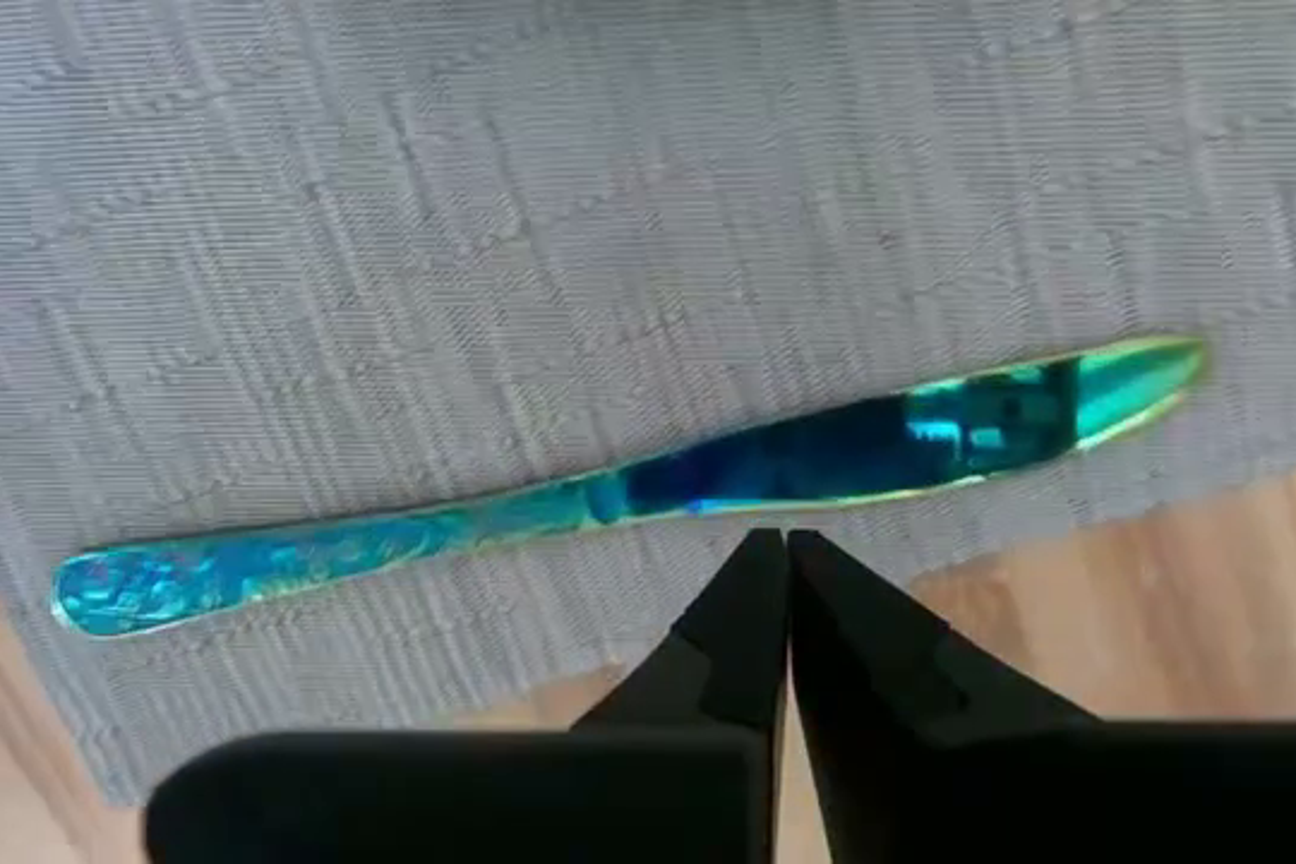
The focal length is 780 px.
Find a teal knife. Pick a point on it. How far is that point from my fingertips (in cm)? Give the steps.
Where the fingertips would meet: pixel (795, 568), depth ≈ 10.9 cm
Teal knife: pixel (651, 495), depth ≈ 15.0 cm
Ahead = object depth − fingertip depth = 15.0 − 10.9 = 4.1 cm
Right of the fingertips ≈ -2.4 cm
Down from the fingertips ≈ -0.7 cm
Distance = √(ahead² + right² + down²) = √(4.1² + (-2.4)² + (-0.7)²) = 4.8 cm
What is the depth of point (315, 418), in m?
0.154
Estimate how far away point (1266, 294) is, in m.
0.133
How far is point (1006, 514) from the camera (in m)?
0.146
